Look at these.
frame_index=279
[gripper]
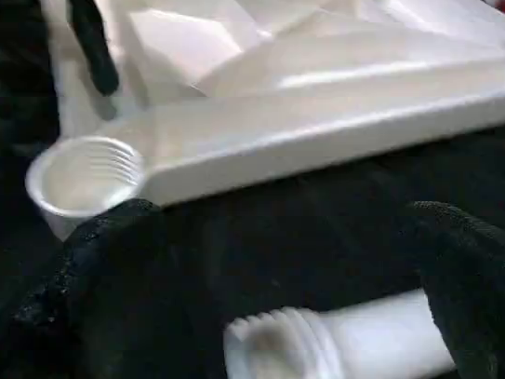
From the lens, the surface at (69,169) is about 19.3 cm away.
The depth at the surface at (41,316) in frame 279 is 6.0 cm.
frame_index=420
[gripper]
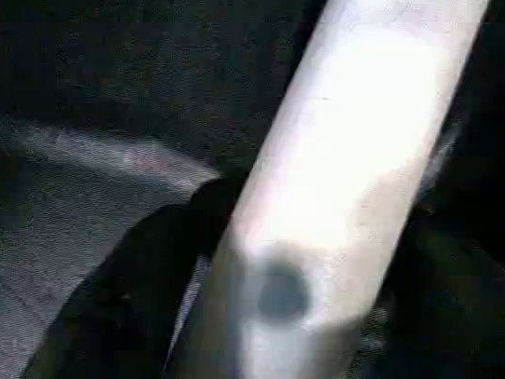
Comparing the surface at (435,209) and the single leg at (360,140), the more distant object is the surface at (435,209).
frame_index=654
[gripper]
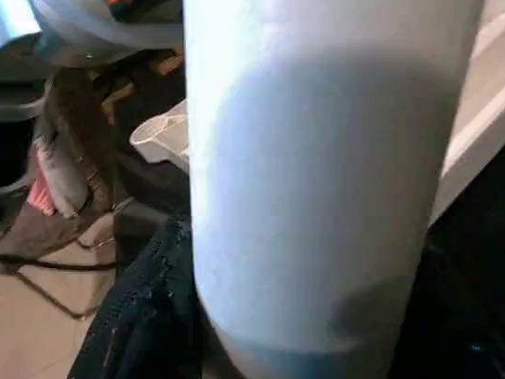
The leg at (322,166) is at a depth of 5.5 cm.
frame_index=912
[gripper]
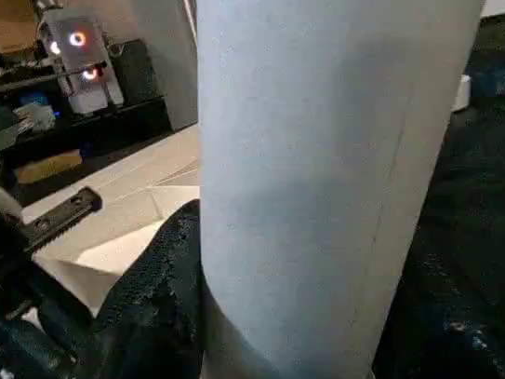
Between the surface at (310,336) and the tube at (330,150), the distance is 3.4 cm.
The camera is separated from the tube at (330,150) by 4.9 cm.
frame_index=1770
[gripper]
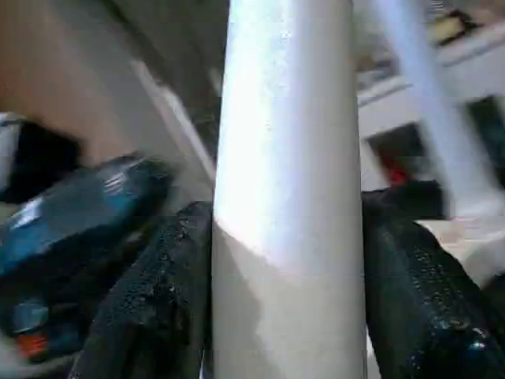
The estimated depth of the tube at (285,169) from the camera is 8.5 cm.
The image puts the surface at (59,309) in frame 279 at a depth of 6.2 cm.
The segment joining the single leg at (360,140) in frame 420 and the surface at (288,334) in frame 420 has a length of 4.0 cm.
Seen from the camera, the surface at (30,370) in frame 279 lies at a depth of 5.7 cm.
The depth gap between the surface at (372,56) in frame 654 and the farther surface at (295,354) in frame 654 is 2.1 cm.
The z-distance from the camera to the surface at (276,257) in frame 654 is 6.1 cm.
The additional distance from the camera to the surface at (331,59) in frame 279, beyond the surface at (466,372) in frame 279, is 27.9 cm.
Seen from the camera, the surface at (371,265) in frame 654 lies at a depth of 6.2 cm.
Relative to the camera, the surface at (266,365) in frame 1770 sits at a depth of 7.8 cm.
